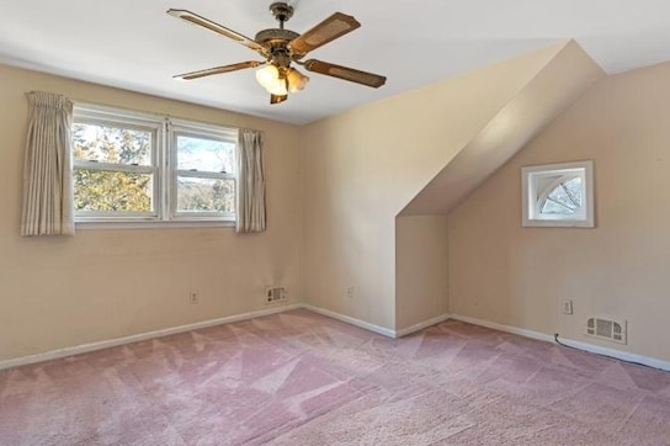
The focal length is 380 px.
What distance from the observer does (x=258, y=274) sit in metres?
4.53

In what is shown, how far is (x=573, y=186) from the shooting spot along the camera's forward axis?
11.4 ft

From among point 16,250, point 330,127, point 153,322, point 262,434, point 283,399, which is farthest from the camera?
point 330,127

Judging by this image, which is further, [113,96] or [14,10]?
[113,96]

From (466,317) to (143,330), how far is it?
10.9 feet

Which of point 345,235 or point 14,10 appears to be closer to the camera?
point 14,10

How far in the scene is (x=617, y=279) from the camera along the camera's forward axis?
3.06 m

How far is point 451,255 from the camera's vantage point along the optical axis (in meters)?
4.28

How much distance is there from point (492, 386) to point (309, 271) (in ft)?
8.74

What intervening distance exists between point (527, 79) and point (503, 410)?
2276 mm

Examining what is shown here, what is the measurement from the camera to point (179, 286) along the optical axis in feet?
13.0

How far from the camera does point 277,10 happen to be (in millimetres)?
2116

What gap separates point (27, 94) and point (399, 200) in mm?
3267

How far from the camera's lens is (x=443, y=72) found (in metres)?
3.09

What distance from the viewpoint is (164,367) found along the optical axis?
307 centimetres

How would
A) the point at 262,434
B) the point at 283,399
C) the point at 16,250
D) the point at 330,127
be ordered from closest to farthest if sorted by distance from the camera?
the point at 262,434, the point at 283,399, the point at 16,250, the point at 330,127

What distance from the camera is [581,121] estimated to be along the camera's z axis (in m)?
3.20

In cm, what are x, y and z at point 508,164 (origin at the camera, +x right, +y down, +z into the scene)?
(175, -59, 372)

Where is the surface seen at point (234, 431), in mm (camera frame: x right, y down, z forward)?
(-556, 1165, 2172)

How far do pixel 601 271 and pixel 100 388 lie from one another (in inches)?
157

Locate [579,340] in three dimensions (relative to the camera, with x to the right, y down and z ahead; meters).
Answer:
(2.16, 1.04, 3.28)

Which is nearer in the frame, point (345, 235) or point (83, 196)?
point (83, 196)

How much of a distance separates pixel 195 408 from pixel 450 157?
267 centimetres
